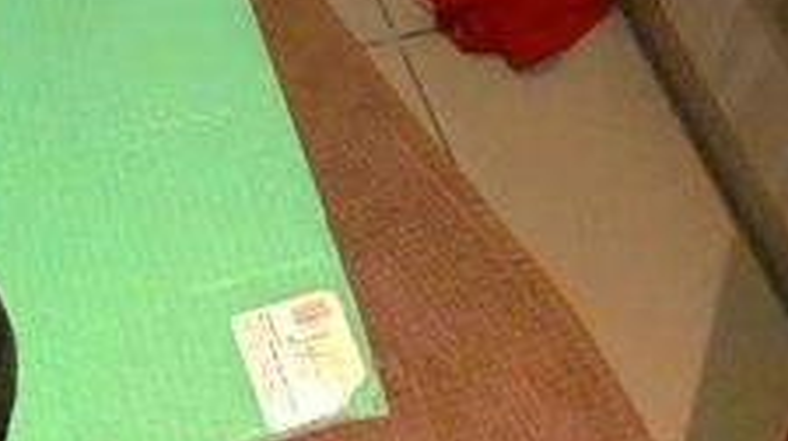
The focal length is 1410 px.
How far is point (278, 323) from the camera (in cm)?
30.6
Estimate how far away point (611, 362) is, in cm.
93.6
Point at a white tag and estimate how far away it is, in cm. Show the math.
Pixel: (299, 355)
Edge pixels: (283, 303), (322, 419)
Size in pixels = sqrt((322 - 283)^2 + (419 - 303)^2) = 122 px
Actual size ≈ 2.7 cm
Depth = focal length * actual size / size in pixels = 1410 * 2.7 / 122 = 31.2 cm
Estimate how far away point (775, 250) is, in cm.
92.3
